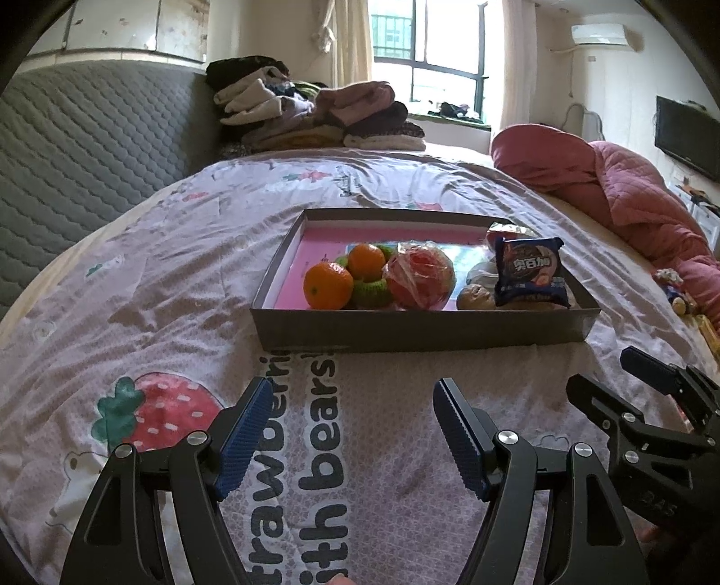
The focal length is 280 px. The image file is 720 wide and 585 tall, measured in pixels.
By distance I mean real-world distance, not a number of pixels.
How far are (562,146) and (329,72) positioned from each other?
2371mm

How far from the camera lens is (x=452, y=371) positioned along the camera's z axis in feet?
0.59

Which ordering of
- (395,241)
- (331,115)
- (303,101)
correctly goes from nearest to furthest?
(395,241) → (331,115) → (303,101)

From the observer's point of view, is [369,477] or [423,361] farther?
[423,361]

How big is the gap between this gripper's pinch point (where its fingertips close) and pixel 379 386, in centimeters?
4.8

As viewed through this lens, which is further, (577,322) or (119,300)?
(119,300)

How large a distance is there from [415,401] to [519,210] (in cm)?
51.6

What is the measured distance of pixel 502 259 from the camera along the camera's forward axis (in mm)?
218

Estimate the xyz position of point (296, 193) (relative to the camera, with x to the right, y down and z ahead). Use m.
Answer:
(-0.114, -0.223, 0.497)

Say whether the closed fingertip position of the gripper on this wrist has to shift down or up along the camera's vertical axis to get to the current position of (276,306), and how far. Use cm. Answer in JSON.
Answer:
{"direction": "up", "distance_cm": 3.7}

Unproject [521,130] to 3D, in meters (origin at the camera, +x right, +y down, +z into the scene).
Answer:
(0.569, -0.611, 0.677)

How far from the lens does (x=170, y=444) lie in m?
0.12

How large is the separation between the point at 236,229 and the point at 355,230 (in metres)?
0.18

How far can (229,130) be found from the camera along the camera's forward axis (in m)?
1.06

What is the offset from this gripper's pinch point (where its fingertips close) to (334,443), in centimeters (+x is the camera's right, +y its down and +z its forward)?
(-1.2, 3.9, 1.0)

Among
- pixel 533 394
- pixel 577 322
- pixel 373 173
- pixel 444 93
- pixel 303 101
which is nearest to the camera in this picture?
pixel 533 394

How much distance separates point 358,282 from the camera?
0.23 m

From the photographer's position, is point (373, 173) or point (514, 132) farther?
point (514, 132)

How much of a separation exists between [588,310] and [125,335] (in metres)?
0.42

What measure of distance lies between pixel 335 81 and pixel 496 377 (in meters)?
2.83

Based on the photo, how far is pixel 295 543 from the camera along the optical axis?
0.10 metres

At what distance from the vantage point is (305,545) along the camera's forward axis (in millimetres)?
96

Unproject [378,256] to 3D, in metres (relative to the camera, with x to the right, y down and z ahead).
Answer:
(0.020, -0.047, 0.245)

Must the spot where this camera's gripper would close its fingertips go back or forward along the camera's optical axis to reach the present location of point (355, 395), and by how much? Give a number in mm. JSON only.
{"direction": "forward", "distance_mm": 37}

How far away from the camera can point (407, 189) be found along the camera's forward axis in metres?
0.54

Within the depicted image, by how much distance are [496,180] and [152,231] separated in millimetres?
833

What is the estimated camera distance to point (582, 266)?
0.977ft
